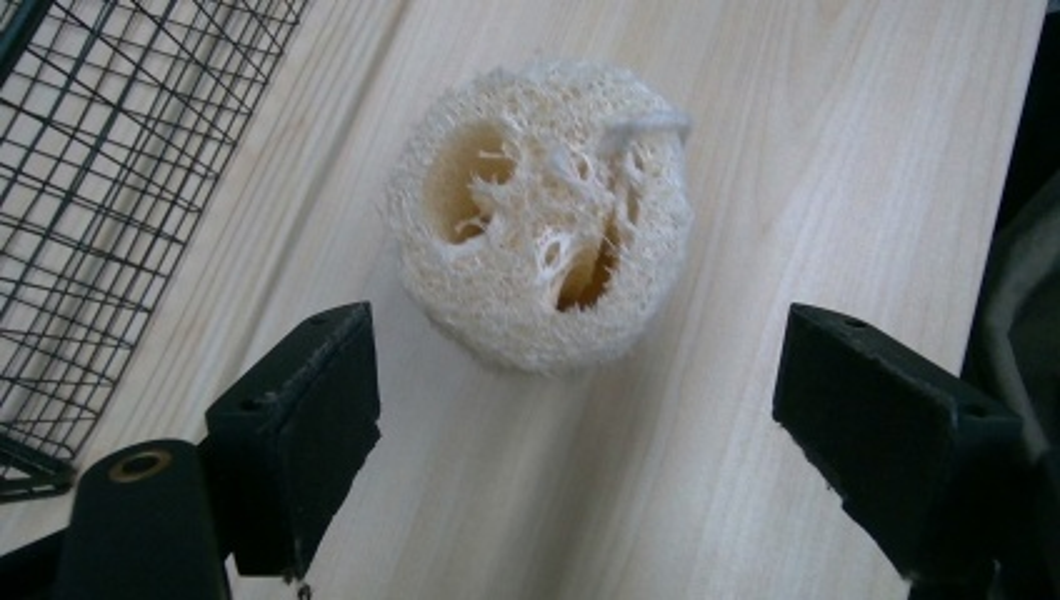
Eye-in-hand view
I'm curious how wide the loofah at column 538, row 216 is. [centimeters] 5.8 cm
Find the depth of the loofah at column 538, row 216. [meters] 0.104 m
